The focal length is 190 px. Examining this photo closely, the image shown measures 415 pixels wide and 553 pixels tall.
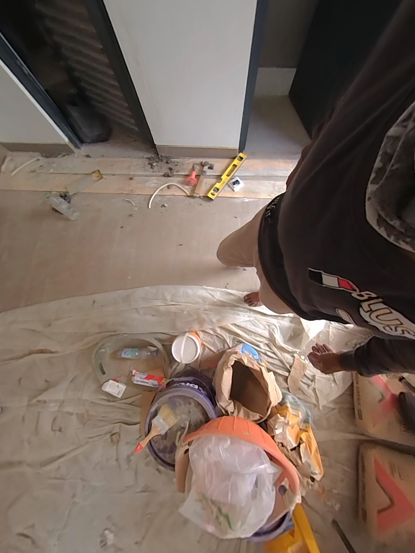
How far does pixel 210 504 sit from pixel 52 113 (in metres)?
2.222

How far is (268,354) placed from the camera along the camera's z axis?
1199 millimetres

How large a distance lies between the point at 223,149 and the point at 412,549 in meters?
2.360

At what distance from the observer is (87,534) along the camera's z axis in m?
1.049

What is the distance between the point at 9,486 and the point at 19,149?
2257mm

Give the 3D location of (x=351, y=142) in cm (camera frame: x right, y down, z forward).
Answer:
(13.2, -12.2, 17.6)

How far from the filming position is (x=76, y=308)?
4.277 feet

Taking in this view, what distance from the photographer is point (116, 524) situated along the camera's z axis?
1.050 metres

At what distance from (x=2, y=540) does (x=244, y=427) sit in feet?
5.027

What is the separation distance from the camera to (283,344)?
1.198 m

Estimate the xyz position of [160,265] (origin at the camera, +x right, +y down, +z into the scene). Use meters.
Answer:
(-0.324, -0.076, 1.344)

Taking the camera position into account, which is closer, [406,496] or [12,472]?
[406,496]

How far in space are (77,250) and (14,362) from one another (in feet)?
2.637

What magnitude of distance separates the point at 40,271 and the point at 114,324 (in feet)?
2.210

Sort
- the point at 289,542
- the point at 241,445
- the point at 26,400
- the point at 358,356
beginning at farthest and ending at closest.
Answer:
1. the point at 26,400
2. the point at 289,542
3. the point at 241,445
4. the point at 358,356

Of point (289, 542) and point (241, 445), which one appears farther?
point (289, 542)

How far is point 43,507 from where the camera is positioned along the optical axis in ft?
3.550

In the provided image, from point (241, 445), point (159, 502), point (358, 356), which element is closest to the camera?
point (358, 356)

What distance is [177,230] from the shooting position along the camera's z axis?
140.4cm

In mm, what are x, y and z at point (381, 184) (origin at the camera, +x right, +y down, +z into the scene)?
(117, -62, 130)

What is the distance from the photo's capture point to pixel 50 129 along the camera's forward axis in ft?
4.549

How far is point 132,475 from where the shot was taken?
109.2 cm

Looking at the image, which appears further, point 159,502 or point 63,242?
point 63,242
